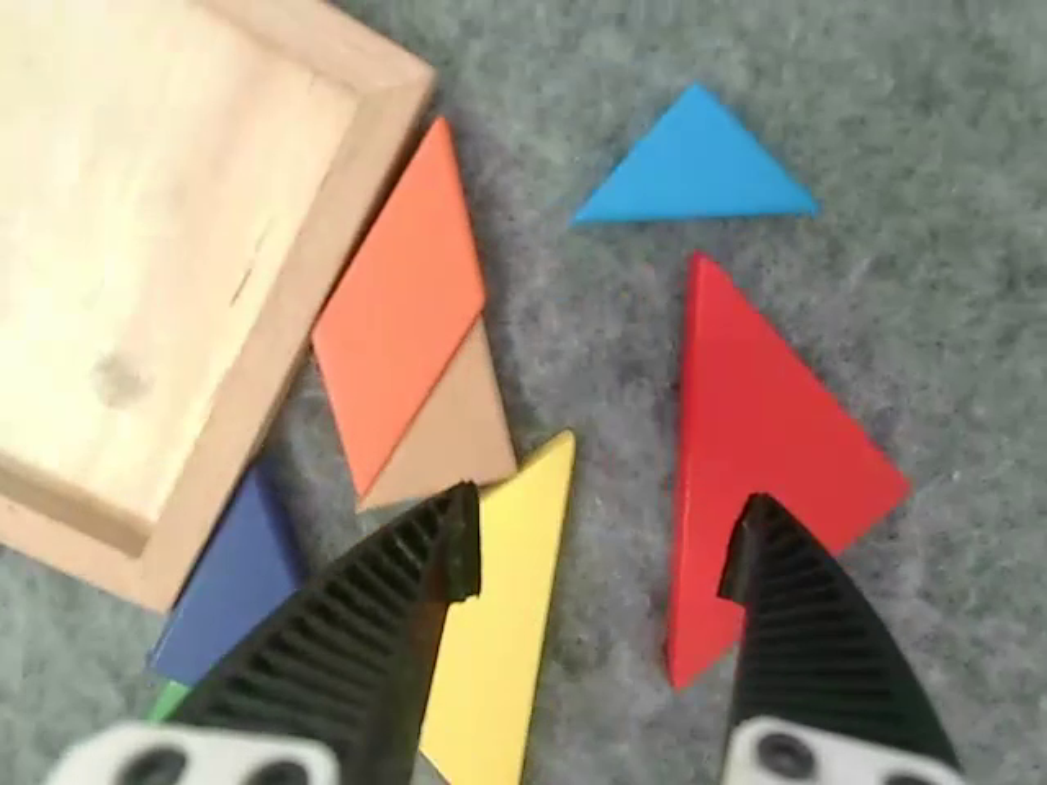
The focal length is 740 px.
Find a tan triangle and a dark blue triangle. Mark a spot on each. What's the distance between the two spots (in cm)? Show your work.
Tan triangle: at (449, 432), depth ≈ 15.3 cm
Dark blue triangle: at (238, 574), depth ≈ 15.5 cm
Gap across the image ≈ 5.3 cm
Depth gap = 15.5 - 15.3 = 0.2 cm
Straight-line distance = √(gap across the image² + depth gap²) = √(5.3² + 0.2²) = 5.3 cm
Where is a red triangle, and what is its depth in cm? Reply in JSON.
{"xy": [751, 442], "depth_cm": 15.4}
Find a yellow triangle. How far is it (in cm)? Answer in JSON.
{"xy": [499, 622], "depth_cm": 16.2}
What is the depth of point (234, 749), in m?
0.071
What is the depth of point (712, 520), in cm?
15.8
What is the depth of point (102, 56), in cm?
14.0
